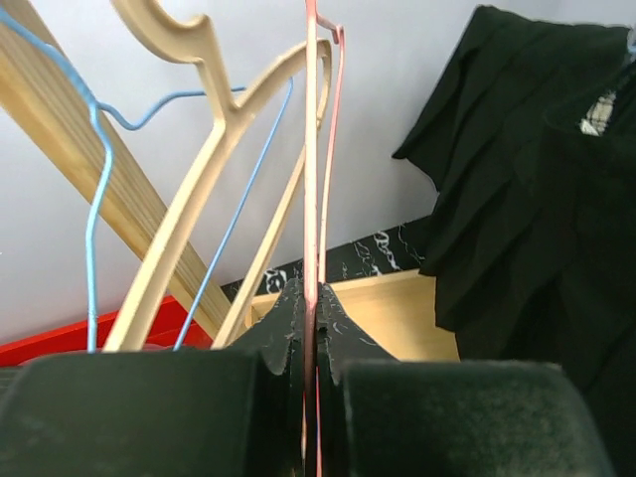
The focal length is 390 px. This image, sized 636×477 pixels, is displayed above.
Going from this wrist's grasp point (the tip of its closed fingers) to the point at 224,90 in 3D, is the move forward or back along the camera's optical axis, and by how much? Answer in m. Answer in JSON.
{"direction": "forward", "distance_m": 0.052}

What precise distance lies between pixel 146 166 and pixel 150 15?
368 mm

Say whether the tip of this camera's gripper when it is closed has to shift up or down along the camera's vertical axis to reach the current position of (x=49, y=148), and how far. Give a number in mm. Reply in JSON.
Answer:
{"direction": "up", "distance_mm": 66}

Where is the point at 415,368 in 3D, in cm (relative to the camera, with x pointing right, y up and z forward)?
(0.9, -1.1, 3.4)

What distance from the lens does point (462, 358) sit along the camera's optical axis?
493mm

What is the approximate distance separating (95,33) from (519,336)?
0.480 m

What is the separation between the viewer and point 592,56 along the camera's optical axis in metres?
0.235

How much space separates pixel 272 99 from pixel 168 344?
43.3cm

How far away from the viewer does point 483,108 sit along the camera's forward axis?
0.354 meters

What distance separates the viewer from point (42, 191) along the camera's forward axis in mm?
460

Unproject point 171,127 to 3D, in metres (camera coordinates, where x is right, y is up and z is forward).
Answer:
(-0.175, 0.135, 0.456)

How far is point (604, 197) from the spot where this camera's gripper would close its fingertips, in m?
0.158

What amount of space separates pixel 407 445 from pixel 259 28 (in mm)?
462

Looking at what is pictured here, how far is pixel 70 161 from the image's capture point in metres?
0.199

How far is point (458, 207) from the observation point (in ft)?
1.389

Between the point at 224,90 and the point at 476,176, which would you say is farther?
the point at 476,176

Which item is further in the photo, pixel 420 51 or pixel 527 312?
pixel 420 51

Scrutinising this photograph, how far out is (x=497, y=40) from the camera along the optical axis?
0.335m

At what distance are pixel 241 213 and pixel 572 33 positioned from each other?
46.0 cm

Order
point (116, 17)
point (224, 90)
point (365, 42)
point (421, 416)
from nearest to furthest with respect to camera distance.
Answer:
point (421, 416) → point (224, 90) → point (116, 17) → point (365, 42)

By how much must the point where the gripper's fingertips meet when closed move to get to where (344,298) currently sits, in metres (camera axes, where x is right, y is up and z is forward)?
(0.043, -0.074, 0.493)

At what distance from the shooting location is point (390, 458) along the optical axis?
0.110 feet

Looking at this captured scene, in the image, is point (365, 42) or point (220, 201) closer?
point (365, 42)

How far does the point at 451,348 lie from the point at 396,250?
0.675ft

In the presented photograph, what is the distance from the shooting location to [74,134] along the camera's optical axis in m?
0.194

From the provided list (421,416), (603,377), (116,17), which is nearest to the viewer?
(421,416)

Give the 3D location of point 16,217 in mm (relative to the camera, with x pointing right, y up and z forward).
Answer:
(-374, 31, 473)
